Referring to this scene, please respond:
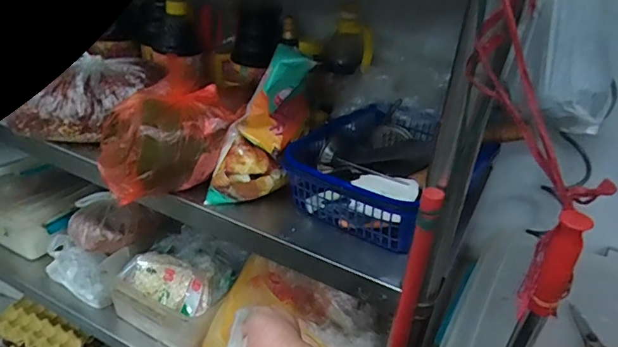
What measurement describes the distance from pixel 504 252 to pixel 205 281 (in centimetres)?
62.2

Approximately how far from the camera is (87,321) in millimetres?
1098

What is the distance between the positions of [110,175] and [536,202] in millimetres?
848

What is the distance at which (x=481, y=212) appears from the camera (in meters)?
1.076

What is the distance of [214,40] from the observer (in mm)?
1066

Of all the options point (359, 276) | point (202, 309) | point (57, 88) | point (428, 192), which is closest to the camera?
point (428, 192)

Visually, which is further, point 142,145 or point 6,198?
point 6,198

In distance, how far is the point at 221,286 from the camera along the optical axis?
41.73 inches

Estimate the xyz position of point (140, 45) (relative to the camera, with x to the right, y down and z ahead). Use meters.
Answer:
(-0.397, -0.303, 1.115)

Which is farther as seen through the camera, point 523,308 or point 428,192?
point 428,192

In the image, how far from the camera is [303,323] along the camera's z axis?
862mm

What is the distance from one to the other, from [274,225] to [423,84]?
1.451ft

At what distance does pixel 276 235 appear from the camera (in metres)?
0.696

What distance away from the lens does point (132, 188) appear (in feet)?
2.466

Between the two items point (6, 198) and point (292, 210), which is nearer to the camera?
point (292, 210)

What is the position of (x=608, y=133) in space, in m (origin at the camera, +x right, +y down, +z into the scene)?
(0.512, -0.069, 0.806)

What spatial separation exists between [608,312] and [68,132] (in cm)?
105.6

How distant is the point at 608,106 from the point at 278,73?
0.517 m

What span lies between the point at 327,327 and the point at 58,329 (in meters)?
0.942

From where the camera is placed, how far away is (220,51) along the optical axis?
42.26 inches

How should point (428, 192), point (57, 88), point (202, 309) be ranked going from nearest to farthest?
point (428, 192), point (57, 88), point (202, 309)

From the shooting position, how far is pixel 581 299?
0.907m

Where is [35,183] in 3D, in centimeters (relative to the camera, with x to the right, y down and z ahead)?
(-74.0, 2.7, 127.6)
